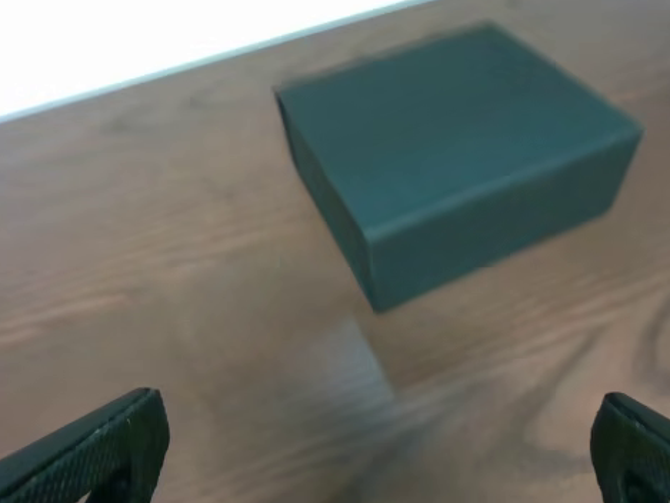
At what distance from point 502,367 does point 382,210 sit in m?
0.121

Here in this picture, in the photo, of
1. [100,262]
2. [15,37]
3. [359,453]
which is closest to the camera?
[359,453]

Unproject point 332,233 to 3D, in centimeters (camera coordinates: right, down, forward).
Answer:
(-0.1, -1.4, 36.3)

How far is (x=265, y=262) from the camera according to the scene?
36.2 cm

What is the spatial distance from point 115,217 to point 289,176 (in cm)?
15.6

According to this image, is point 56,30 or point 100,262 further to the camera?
point 56,30

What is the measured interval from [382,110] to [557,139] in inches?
4.69

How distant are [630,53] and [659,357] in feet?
1.271

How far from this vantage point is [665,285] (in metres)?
0.294

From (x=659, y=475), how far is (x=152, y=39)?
2.186ft

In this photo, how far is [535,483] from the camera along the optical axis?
232 mm

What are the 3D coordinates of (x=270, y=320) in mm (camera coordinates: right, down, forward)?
(-44, 48, 326)

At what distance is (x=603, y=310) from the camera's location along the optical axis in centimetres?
28.9

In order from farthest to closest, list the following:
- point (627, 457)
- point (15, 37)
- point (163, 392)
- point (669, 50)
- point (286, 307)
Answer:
point (15, 37) → point (669, 50) → point (286, 307) → point (163, 392) → point (627, 457)

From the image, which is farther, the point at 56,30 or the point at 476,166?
the point at 56,30

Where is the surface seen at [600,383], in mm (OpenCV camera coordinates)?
(156, 78, 259)

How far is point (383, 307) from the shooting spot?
12.30 inches

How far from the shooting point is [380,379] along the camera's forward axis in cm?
28.4

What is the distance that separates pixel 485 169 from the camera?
0.900 ft

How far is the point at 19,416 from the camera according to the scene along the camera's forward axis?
308 mm

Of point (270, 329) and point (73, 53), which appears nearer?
point (270, 329)

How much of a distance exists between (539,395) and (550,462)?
0.038 meters

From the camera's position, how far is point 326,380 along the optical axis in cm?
28.9
